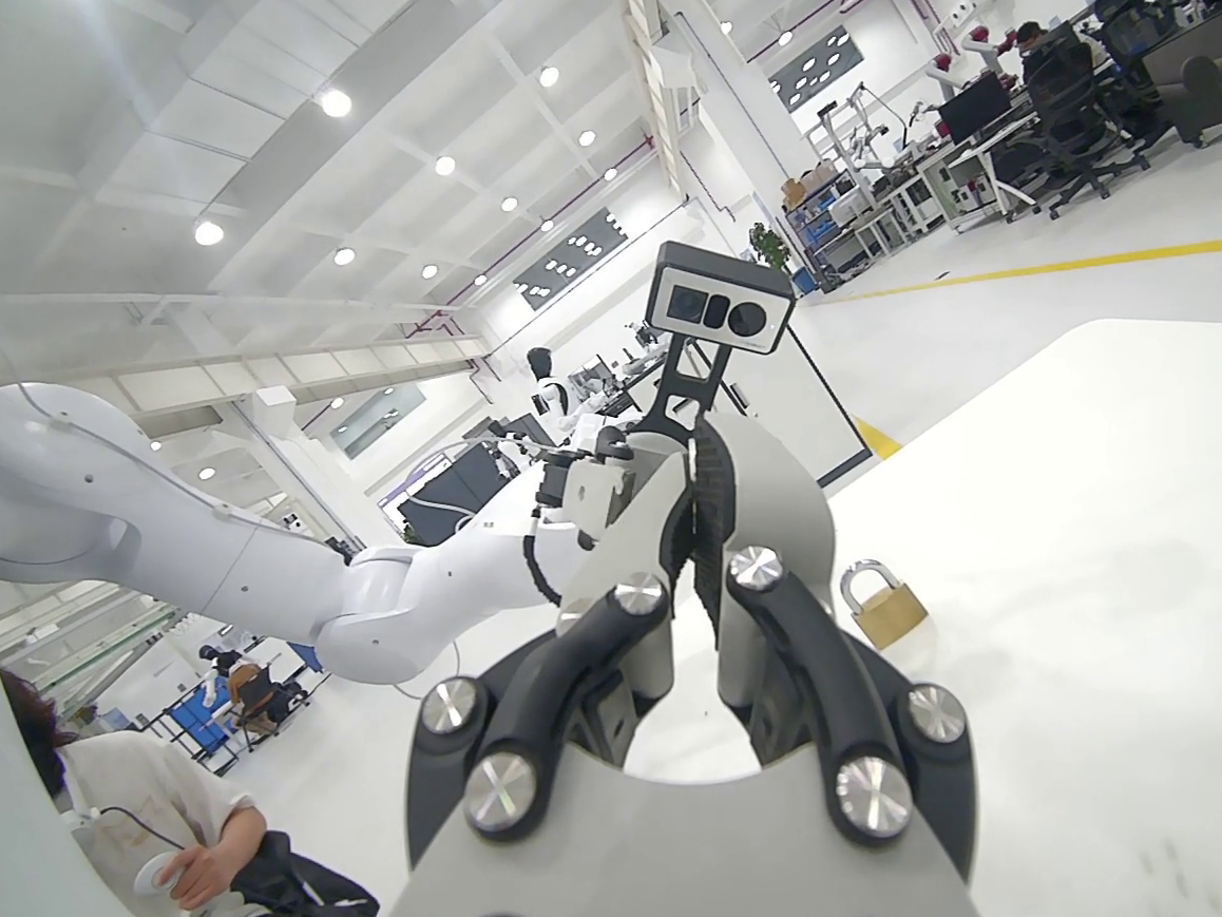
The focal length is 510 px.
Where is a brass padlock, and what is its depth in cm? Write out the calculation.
Position in the image: (893, 612)
Edge pixels: (854, 618), (901, 582)
Size in pixels = √((901 − 854)² + (618 − 582)²) = 59 px
Real size ≈ 4.0 cm
Depth = focal length × real size ÷ size in pixels = 510 × 4.0 ÷ 59 = 34.6 cm
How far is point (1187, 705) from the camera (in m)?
0.196
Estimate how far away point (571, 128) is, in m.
5.020
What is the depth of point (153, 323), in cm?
342.8
